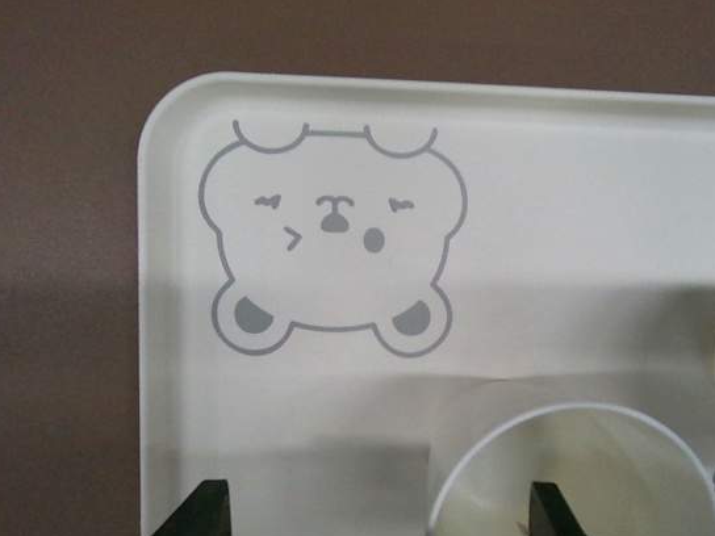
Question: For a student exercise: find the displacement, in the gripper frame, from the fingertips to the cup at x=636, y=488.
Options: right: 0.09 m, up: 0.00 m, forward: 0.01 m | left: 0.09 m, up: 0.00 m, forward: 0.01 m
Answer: right: 0.09 m, up: 0.00 m, forward: 0.01 m

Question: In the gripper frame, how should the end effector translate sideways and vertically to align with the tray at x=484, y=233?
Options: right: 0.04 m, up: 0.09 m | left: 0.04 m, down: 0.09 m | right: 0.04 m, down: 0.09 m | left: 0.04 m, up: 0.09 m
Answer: right: 0.04 m, up: 0.09 m

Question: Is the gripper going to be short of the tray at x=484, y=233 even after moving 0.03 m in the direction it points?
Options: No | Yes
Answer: Yes

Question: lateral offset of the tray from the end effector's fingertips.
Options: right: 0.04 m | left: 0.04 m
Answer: right: 0.04 m

